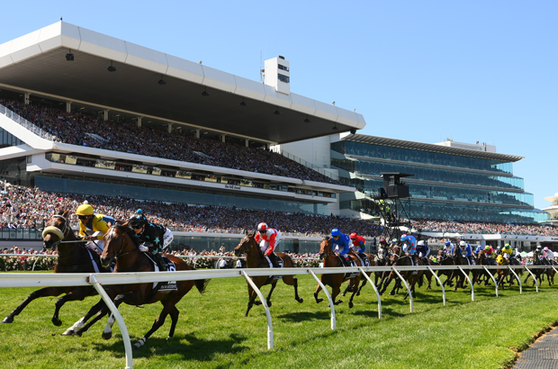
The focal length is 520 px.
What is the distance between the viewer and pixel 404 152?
209 ft

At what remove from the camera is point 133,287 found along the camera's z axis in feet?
22.1

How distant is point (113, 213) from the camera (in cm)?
2973

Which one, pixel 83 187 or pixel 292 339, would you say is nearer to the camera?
pixel 292 339

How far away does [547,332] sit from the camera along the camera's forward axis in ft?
29.0

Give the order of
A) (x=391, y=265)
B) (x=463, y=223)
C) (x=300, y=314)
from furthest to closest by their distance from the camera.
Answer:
(x=463, y=223) → (x=391, y=265) → (x=300, y=314)

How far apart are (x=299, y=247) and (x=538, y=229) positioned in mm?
40928

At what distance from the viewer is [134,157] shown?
34.7m

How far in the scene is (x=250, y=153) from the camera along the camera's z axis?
153 ft

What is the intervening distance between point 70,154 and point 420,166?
4368cm

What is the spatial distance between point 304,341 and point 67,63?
1088 inches

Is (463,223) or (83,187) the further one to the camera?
(463,223)

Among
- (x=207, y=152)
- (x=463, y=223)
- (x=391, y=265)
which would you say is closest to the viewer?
(x=391, y=265)

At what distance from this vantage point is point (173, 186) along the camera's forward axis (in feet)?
127

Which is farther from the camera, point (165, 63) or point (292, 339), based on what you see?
point (165, 63)

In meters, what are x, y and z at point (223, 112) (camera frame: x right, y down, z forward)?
(-4.37, -5.65, 41.31)

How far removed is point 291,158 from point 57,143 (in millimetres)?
27699

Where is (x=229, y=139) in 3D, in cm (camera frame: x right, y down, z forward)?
(-461, -411, 4831)

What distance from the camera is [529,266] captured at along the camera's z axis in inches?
722

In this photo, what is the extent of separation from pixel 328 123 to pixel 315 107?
12.3ft

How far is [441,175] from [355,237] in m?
54.3

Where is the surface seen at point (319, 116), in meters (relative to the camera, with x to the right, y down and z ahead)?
(3.28, -5.44, 41.94)

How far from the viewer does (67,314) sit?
9.02m
